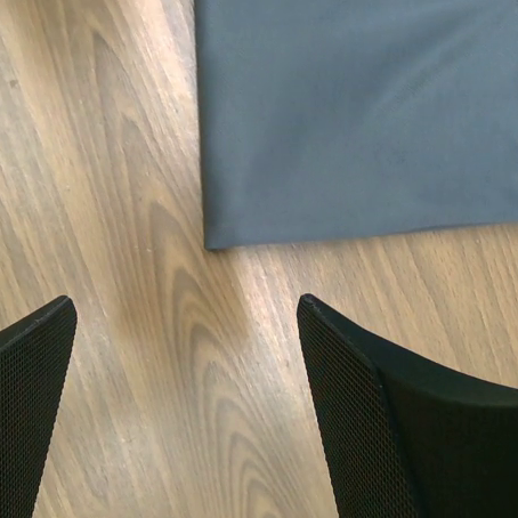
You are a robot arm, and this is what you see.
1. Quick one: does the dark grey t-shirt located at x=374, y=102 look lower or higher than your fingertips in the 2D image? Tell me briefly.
In the 2D image, the dark grey t-shirt located at x=374, y=102 appears higher than the fingertips.
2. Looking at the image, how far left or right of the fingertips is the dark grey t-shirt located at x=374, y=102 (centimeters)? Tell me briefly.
From here, 9.1 centimetres to the right.
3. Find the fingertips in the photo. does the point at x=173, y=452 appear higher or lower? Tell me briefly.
The point at x=173, y=452 is lower in the photo.
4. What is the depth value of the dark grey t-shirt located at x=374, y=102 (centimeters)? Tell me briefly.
About 21.6 centimetres.
